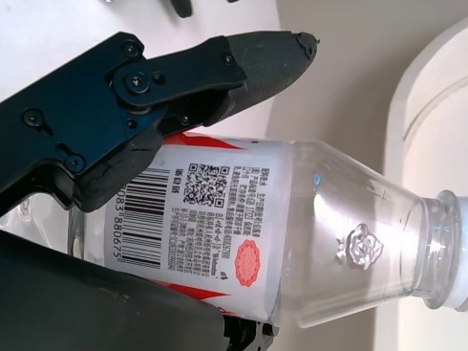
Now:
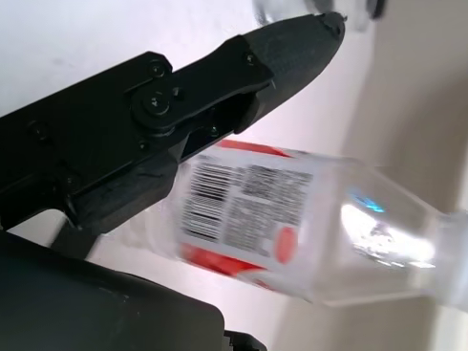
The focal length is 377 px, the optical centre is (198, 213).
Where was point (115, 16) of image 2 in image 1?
out of view
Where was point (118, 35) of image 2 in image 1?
out of view
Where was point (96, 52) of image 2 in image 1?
out of view
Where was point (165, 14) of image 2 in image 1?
out of view
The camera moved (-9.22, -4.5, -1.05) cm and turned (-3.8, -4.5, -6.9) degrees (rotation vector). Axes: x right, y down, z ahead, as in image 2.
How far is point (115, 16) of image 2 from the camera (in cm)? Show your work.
Same point in image 1: out of view, so can't triangulate
Depth by eye ≈ 18.2 cm
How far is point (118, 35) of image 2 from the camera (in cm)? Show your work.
Same point in image 1: out of view, so can't triangulate
Depth by eye ≈ 18.7 cm
